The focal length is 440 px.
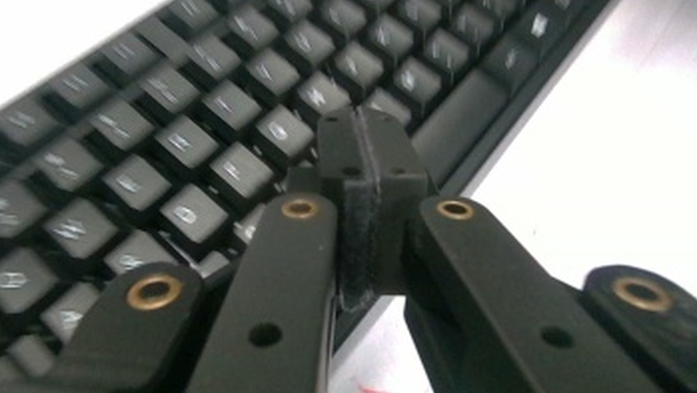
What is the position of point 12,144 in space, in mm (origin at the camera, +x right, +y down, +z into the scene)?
(-100, -15, 122)

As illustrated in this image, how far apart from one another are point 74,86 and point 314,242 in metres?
0.11

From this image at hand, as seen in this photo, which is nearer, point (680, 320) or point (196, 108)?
point (680, 320)

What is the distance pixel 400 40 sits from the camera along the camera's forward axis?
158 millimetres

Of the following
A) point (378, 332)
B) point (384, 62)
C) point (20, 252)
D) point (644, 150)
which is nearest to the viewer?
point (20, 252)

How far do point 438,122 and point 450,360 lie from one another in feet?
0.30

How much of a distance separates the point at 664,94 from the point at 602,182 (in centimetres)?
6.0

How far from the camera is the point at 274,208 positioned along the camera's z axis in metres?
0.08

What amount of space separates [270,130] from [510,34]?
0.10 meters

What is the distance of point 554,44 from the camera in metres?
0.17

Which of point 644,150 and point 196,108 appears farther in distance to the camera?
point 644,150

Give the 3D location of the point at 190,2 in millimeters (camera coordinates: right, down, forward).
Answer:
(-57, -70, 152)

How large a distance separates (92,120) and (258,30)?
6.3cm

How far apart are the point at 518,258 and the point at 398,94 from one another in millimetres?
94

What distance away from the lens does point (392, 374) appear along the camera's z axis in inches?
5.11

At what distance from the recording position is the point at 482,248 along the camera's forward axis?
0.233ft

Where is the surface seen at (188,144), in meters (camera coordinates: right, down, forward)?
(-0.049, -0.016, 0.129)

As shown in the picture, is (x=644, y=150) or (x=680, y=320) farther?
(x=644, y=150)

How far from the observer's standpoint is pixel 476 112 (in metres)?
0.15

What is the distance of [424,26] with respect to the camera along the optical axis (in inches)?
6.38

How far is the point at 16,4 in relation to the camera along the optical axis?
167 millimetres

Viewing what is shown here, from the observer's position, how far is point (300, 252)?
6.8 centimetres

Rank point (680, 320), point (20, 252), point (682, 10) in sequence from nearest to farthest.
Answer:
point (680, 320), point (20, 252), point (682, 10)
